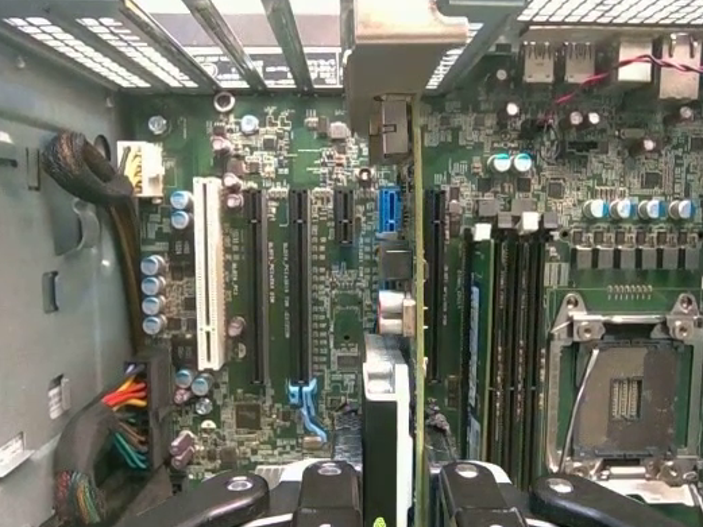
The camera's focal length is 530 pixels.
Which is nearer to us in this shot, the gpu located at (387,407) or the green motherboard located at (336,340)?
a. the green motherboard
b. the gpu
b.
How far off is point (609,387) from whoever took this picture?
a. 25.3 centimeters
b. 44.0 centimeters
a.
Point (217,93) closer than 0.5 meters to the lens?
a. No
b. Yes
b.
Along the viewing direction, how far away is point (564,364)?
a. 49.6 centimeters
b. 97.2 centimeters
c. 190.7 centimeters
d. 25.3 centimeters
d.
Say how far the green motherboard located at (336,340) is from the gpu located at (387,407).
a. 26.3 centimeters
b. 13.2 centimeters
b.
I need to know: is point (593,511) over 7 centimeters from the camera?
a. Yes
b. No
a.
